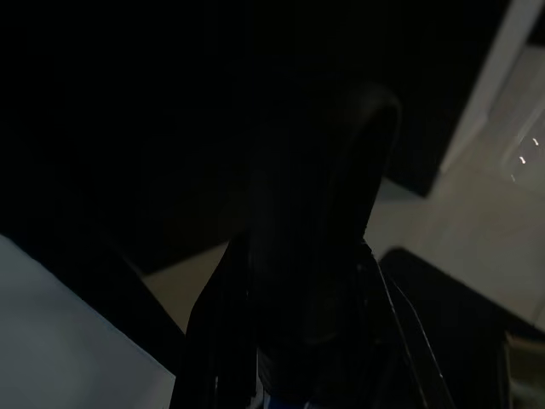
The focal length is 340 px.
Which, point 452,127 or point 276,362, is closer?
point 276,362

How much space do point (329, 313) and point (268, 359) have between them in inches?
0.76

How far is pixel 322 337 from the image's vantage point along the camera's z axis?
7.3 cm

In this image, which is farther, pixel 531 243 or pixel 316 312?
pixel 531 243

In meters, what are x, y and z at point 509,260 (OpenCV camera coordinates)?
(0.559, 0.120, 0.801)

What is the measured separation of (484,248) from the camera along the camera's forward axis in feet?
2.700

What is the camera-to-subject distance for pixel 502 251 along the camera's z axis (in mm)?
813

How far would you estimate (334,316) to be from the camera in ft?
0.235

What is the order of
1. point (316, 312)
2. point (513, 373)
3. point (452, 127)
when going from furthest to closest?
1. point (452, 127)
2. point (513, 373)
3. point (316, 312)

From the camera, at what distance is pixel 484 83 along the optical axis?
78.2 centimetres

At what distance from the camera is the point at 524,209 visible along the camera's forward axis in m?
0.871

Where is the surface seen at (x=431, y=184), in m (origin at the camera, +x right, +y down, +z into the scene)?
(0.411, -0.065, 0.885)

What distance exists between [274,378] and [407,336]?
35mm

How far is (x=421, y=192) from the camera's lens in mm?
926

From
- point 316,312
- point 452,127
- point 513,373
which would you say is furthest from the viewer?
point 452,127

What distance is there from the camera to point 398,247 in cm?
84.6

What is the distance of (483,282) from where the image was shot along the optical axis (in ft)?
2.556

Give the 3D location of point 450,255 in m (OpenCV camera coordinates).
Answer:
(0.427, 0.111, 0.821)

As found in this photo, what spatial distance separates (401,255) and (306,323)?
32.37 inches

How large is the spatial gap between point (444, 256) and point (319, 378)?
0.841m

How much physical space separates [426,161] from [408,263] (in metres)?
0.262

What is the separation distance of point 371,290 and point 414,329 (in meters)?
0.011

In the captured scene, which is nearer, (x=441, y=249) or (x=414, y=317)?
(x=414, y=317)
